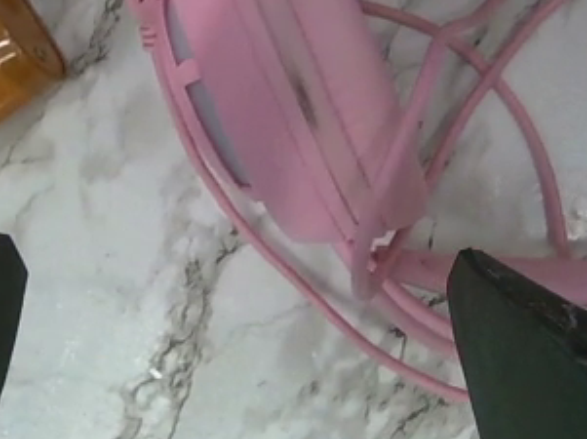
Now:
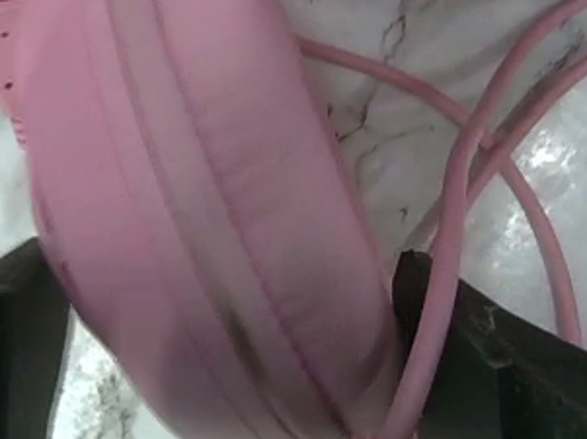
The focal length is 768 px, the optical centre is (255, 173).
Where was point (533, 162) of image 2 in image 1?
[518, 81]
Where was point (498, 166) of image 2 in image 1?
[492, 83]
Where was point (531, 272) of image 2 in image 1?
[523, 166]
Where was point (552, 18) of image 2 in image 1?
out of view
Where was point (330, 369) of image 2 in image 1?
[353, 127]
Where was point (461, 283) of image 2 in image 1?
on the gripper
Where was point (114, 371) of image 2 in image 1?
[197, 256]
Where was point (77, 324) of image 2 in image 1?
[169, 219]
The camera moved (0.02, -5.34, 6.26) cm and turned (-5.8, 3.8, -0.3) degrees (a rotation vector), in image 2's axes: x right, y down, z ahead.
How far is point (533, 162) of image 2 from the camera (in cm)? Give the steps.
Match in image 1: (518, 81)
Lens distortion: small
With the camera's turn undone = (518, 81) rotated by (5.8, -3.8, 0.3) degrees = (467, 5)
Parallax in y = 5 - 162 = -157 px
Pixels from centre = 5 - 173 = -168 px
Depth = (focal length · move down - pixels from centre · move ahead) / parallax = (768 · (-5.34) - (-168) · 6.26) / (-157) = (-4101.12 - (-1051.68)) / (-157) = -3049.44 / (-157) = 19.4 cm
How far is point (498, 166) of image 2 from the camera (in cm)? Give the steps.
Match in image 1: (492, 83)
Lens distortion: small
With the camera's turn undone = (492, 83) rotated by (5.8, -3.8, 0.3) degrees = (441, 6)
Parallax in y = 6 - 166 = -160 px
Pixels from centre = 6 - 173 = -167 px
Depth = (focal length · move down - pixels from centre · move ahead) / parallax = (768 · (-5.34) - (-167) · 6.26) / (-160) = (-4101.12 - (-1045.42)) / (-160) = -3055.7 / (-160) = 19.1 cm
